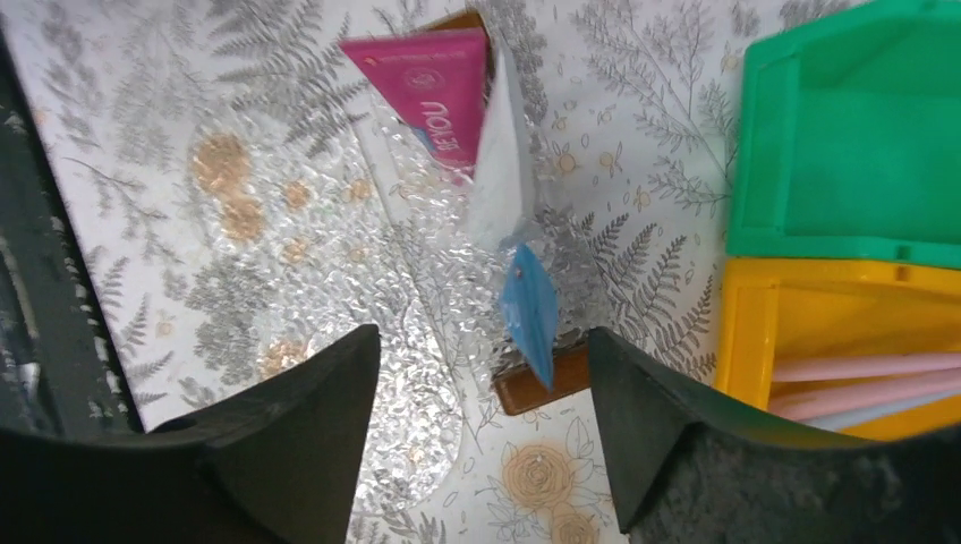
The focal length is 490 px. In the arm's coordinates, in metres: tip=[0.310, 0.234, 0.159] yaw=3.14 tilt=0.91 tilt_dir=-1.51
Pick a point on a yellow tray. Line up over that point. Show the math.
Yellow tray: at (748, 329)
Spot straight below the gripper: (506, 316)
Offset right in the picture ≈ 0.129 m
Offset up in the picture ≈ -0.007 m
Picture right, in the arm's axes = (cos(yaw), sin(yaw)) = (cos(3.14), sin(3.14)) = (-1.000, 0.002)
Picture up, in the arm's axes = (-sin(yaw), cos(yaw)) = (-0.002, -1.000)
Move = offset right × picture right + offset up × picture up = 0.129 × (-1.000, 0.002) + (-0.007) × (-0.002, -1.000) = (-0.129, 0.007) m
Target = tip + move = (0.310, 0.234) + (-0.129, 0.007) = (0.181, 0.241) m
Distance to move = √((-0.129)² + 0.007²) = 0.129 m
Already lined up (within 0.02 m)? 0.129 ≥ 0.02, so no
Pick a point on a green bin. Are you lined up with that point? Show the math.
Green bin: at (850, 136)
Spot straight below the gripper: (506, 316)
Offset right in the picture ≈ 0.208 m
Offset up in the picture ≈ 0.105 m
Picture right, in the arm's axes = (cos(yaw), sin(yaw)) = (cos(3.14), sin(3.14)) = (-1.000, 0.002)
Picture up, in the arm's axes = (-sin(yaw), cos(yaw)) = (-0.002, -1.000)
Move = offset right × picture right + offset up × picture up = 0.208 × (-1.000, 0.002) + 0.105 × (-0.002, -1.000) = (-0.208, -0.105) m
Target = tip + move = (0.310, 0.234) + (-0.208, -0.105) = (0.102, 0.129) m
Distance to move = √((-0.208)² + (-0.105)²) = 0.233 m
Lined up (within 0.02 m)? 0.233 ≥ 0.02, so no
